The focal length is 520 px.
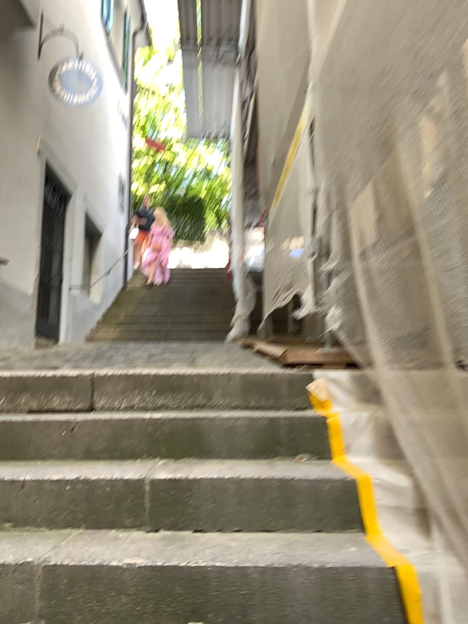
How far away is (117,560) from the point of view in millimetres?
1361

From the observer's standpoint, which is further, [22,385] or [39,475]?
[22,385]

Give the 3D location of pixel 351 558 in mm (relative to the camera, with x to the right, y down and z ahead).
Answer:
(304, 650, 1364)

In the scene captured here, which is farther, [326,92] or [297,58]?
[297,58]

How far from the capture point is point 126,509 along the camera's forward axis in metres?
1.66

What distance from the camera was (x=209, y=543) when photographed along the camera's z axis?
1.43 m

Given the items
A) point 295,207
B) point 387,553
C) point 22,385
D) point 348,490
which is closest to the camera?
point 387,553

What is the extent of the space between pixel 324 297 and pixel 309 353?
0.97ft

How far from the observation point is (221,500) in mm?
1647

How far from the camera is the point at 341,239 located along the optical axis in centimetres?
226

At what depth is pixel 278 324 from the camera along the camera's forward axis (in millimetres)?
4457

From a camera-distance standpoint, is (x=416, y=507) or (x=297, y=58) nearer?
(x=416, y=507)

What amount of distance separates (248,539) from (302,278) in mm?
2013

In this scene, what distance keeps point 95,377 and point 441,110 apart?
166cm

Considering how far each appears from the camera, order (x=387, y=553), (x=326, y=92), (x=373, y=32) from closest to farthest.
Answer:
(x=387, y=553)
(x=373, y=32)
(x=326, y=92)

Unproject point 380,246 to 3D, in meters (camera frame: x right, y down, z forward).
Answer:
(0.50, -0.22, 1.80)

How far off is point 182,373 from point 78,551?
0.94m

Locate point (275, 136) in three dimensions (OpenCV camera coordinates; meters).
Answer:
(0.34, -1.46, 4.37)

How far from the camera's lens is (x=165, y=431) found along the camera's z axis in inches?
79.6

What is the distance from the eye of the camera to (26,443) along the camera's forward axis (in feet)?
6.58

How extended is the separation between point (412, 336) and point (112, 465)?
107 centimetres

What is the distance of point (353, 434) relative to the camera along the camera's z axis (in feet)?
6.44

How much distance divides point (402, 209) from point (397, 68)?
43 centimetres
